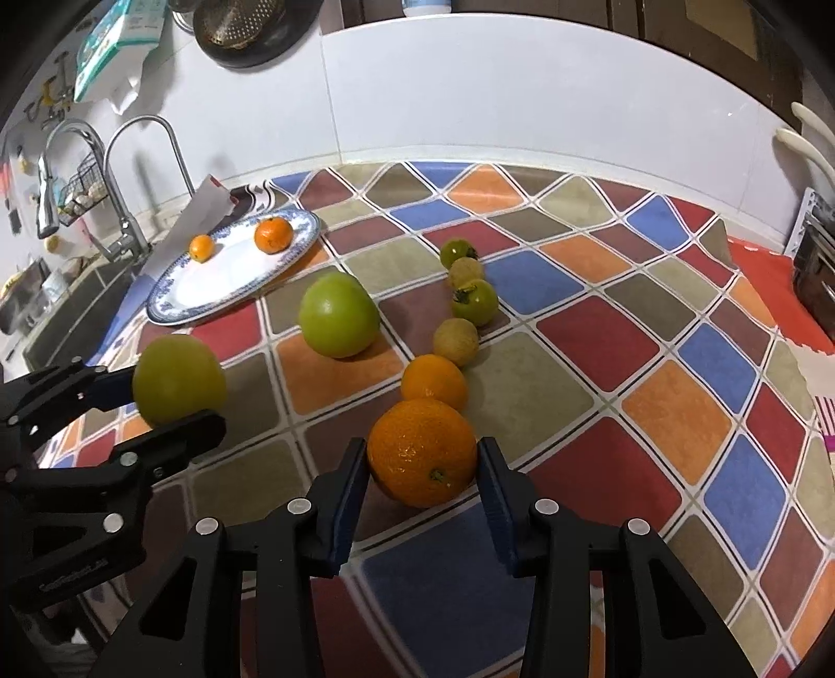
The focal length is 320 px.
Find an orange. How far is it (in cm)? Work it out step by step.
Location: (421, 446)
Endpoints: (370, 466), (474, 438)
Size in pixels = √((474 - 370)² + (466 - 438)²) = 108 px
True size ≈ 3.7 cm
Distance = focal length · true size / size in pixels = 320 · 3.7 / 108 = 11.0 cm
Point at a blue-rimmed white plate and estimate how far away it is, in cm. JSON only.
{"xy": [192, 290], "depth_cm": 27.2}
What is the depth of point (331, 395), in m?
0.174
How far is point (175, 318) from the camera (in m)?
0.225
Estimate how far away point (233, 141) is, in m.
0.360
